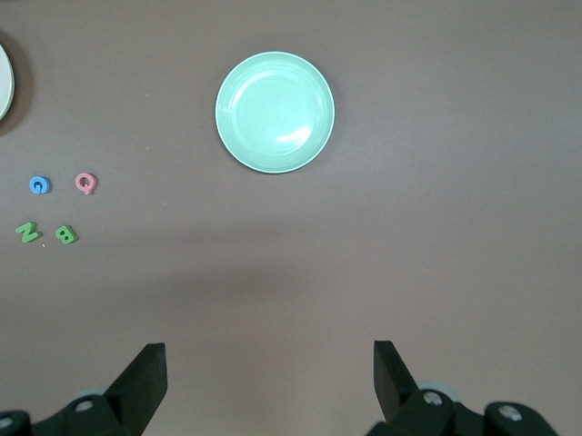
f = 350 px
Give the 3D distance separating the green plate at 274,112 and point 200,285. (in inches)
about 13.2 inches
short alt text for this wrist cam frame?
Plates and toy letters on a table
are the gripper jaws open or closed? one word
Open
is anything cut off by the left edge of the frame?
Yes, a white round item
